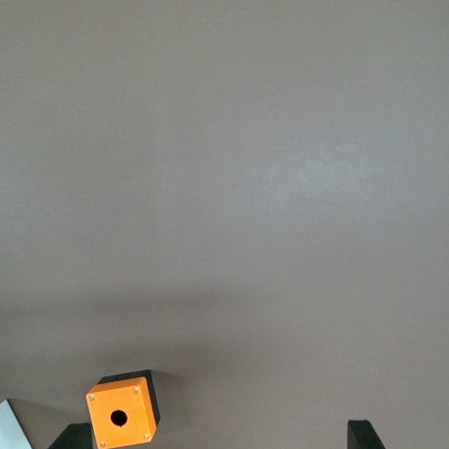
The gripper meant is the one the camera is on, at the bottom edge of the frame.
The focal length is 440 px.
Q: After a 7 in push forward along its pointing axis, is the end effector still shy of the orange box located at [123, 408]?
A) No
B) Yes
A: B
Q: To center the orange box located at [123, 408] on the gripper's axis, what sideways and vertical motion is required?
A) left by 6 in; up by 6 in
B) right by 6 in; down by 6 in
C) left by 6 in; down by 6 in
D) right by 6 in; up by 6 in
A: C
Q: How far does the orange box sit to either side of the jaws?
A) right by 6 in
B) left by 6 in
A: B
